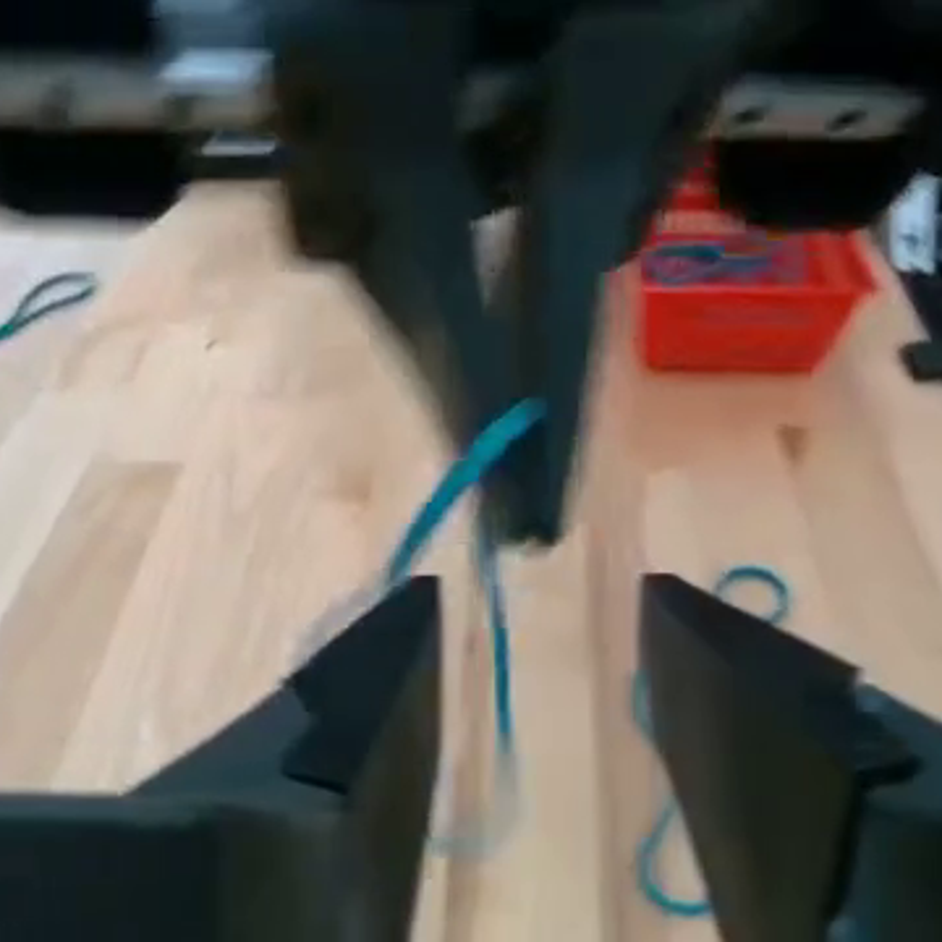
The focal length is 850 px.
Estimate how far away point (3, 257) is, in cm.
53.6
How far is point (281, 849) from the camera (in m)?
0.042
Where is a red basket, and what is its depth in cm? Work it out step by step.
Pixel: (752, 291)
Edge pixels: (642, 289), (870, 289)
Apparent size = 870 - 642 = 228 px
True size: about 10.2 cm
Depth = focal length * true size / apparent size = 850 * 10.2 / 228 = 38.0 cm
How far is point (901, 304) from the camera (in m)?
0.466
